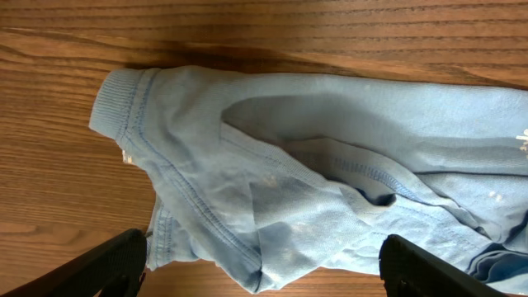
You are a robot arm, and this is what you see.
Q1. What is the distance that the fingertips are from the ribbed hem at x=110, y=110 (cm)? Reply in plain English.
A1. 11.4 cm, roughly.

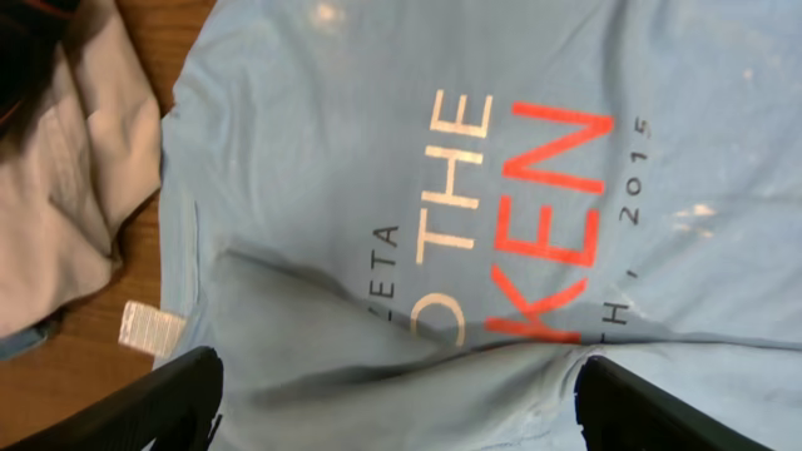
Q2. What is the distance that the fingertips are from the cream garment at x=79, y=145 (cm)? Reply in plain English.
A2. 20.3 cm, roughly.

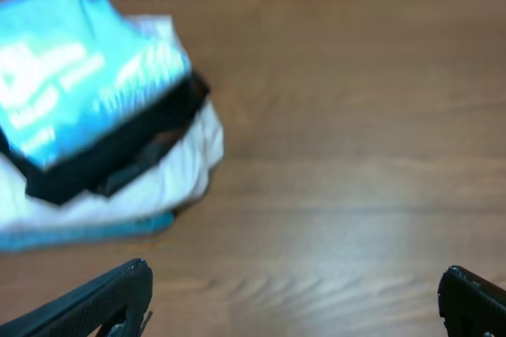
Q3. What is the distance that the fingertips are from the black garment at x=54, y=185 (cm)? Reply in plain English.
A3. 31.7 cm, roughly.

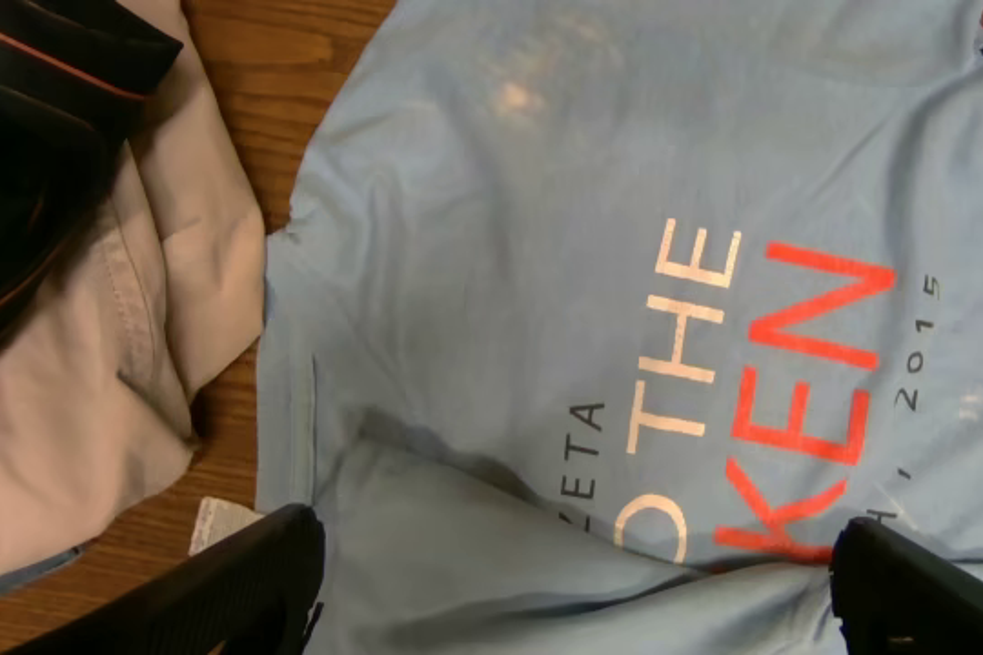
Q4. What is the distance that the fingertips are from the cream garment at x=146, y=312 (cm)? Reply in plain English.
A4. 17.4 cm, roughly.

